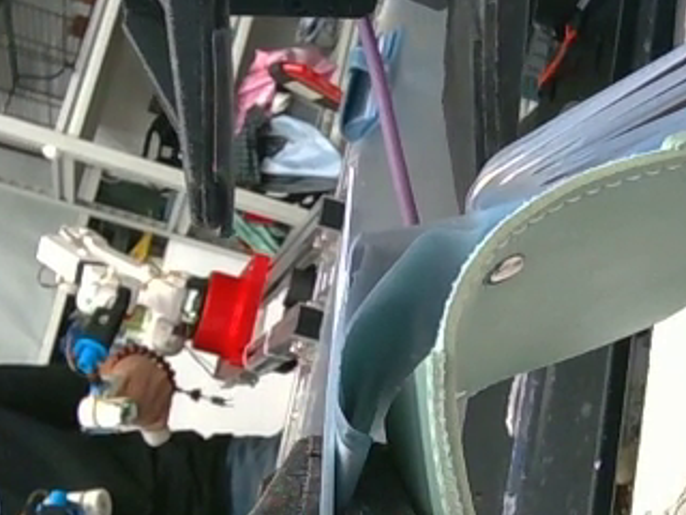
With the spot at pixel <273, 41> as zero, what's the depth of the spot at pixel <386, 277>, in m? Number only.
-2.2
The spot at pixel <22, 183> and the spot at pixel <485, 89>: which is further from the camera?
spot at pixel <22, 183>
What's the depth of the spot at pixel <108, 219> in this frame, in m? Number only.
2.5
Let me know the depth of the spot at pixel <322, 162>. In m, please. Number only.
2.1
